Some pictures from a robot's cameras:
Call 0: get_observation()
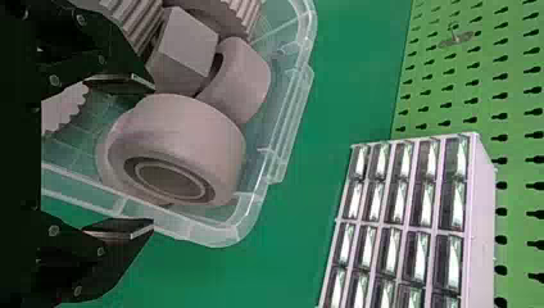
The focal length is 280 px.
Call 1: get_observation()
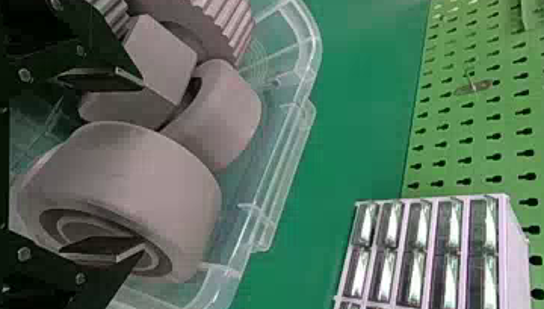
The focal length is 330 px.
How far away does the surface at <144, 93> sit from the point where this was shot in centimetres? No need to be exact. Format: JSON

{"result_cm": 23}

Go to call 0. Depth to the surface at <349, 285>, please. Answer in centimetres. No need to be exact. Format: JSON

{"result_cm": 46}

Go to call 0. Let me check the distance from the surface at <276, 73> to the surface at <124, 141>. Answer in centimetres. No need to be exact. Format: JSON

{"result_cm": 18}

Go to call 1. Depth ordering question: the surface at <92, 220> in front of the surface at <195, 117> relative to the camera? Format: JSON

{"result": true}

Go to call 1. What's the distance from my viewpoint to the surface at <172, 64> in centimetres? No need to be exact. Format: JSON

{"result_cm": 24}

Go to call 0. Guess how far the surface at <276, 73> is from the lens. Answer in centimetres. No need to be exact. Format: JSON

{"result_cm": 31}

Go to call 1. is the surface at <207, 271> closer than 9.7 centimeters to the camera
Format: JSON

{"result": false}

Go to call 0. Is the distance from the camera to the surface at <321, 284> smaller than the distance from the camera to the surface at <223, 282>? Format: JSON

{"result": false}

